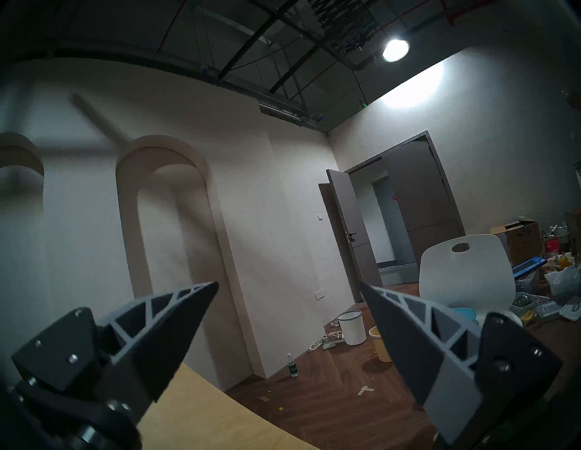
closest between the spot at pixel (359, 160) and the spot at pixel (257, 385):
The spot at pixel (257, 385)
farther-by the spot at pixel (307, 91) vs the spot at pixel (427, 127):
1.99 m
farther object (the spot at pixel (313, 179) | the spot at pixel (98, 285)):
The spot at pixel (313, 179)
